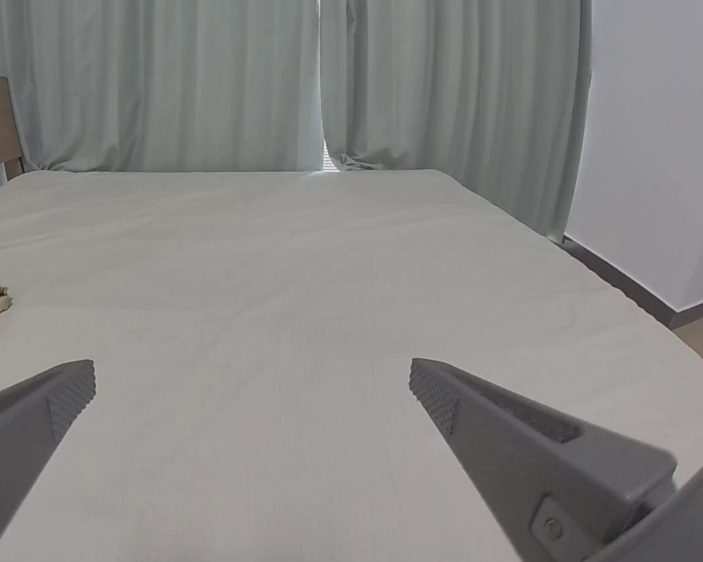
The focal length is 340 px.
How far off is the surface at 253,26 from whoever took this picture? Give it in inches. 40.3 inches.
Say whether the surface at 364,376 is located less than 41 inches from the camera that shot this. Yes.
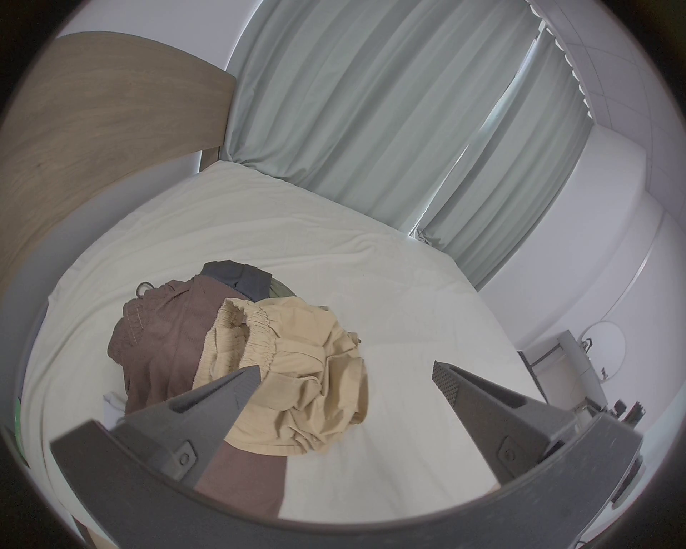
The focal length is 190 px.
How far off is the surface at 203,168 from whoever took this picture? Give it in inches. 31.2 inches.
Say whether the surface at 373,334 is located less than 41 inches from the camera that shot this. Yes.
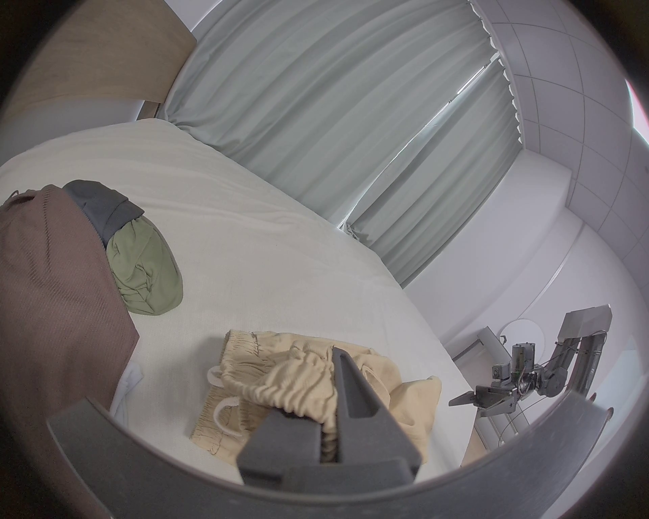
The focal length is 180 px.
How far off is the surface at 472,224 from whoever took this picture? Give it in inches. 68.1 inches.
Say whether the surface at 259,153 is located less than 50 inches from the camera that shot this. Yes.
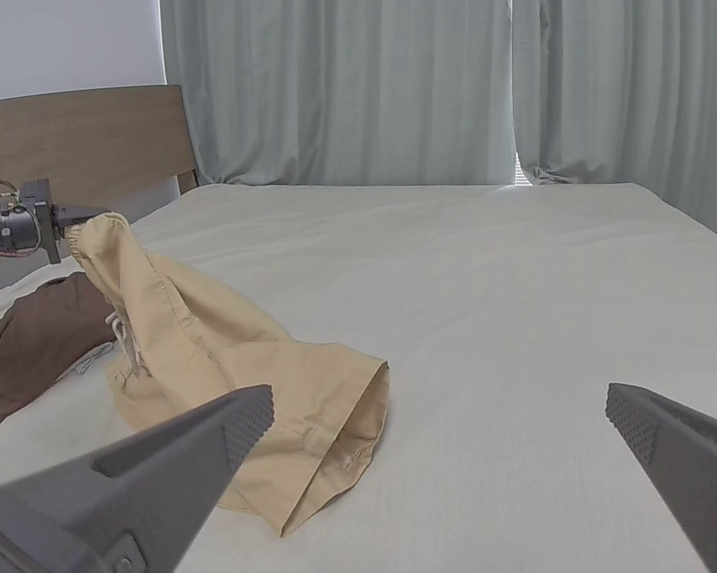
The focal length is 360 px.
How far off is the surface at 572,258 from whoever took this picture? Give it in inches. 28.1 inches.
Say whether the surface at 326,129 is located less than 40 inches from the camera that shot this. No.
